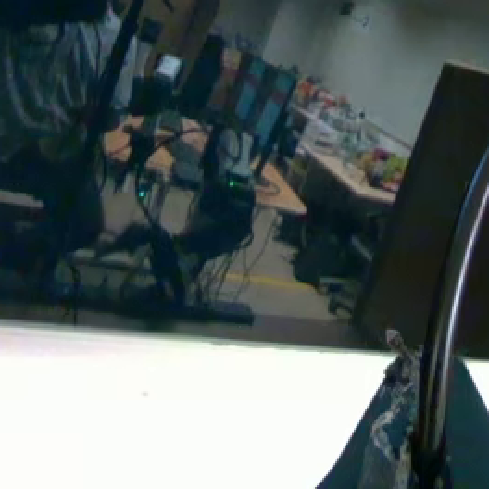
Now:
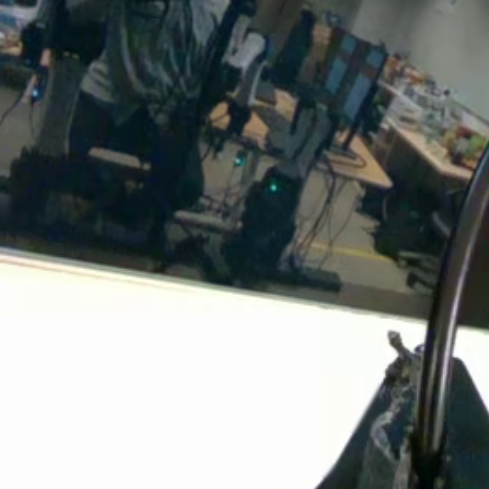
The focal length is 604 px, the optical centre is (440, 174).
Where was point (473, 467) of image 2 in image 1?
on the gripper
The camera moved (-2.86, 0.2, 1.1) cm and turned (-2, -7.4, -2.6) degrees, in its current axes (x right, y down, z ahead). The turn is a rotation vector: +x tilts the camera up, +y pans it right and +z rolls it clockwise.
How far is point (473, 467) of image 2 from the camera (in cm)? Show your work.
Match in image 1: it moves with the camera, so can't triangulate
Depth by eye ≈ 6.2 cm
